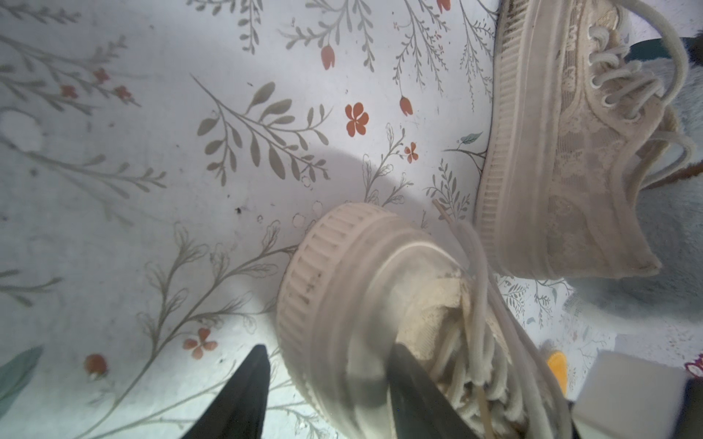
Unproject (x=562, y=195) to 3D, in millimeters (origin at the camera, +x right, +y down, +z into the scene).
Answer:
(143, -13, 154)

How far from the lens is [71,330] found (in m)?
0.081

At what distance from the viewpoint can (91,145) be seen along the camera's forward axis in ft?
0.261

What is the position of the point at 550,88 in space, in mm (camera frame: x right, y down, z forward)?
(142, -80, 162)

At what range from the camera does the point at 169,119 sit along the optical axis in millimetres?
89

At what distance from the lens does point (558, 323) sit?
295 mm

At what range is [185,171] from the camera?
93 millimetres

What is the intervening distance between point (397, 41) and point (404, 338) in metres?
0.142

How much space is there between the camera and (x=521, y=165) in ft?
0.576

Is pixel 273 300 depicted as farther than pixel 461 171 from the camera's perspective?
No

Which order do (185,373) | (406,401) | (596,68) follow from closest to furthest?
1. (406,401)
2. (185,373)
3. (596,68)

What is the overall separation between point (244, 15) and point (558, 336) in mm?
424

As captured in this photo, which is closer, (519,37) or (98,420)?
(98,420)

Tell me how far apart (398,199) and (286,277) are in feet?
0.255

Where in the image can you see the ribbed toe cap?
(330, 264)

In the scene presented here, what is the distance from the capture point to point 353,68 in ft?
0.409

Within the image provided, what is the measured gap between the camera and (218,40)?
0.095m

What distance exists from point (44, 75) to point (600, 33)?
10.51 inches
